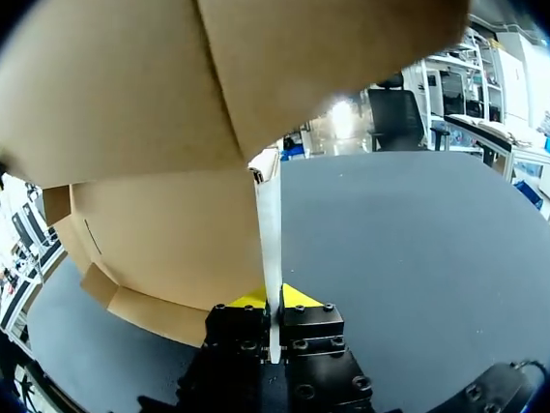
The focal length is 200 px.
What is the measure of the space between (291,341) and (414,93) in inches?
129.89

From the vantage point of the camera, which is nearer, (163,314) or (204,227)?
(204,227)

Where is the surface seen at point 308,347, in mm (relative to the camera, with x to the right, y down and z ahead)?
(13, 52, 62)

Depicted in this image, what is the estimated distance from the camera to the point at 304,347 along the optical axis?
0.061 meters

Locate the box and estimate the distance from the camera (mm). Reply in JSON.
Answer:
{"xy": [159, 235], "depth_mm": 117}

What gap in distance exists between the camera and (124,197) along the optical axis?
0.104 metres

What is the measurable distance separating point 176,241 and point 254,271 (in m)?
0.053

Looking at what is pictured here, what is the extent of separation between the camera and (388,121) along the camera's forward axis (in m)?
1.328

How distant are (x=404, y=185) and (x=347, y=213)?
5.23 inches

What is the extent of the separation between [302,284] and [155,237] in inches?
5.39

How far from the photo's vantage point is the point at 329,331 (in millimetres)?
71

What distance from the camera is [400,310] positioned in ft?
0.422

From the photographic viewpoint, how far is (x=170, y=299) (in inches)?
6.04

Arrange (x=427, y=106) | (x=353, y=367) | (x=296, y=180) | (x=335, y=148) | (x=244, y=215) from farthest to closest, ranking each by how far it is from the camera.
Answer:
(x=335, y=148), (x=427, y=106), (x=296, y=180), (x=244, y=215), (x=353, y=367)

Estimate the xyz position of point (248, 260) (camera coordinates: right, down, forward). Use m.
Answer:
(-0.015, 0.032, 0.116)

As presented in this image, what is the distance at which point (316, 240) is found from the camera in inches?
9.32

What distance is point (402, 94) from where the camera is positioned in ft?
4.178

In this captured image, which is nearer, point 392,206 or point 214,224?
point 214,224
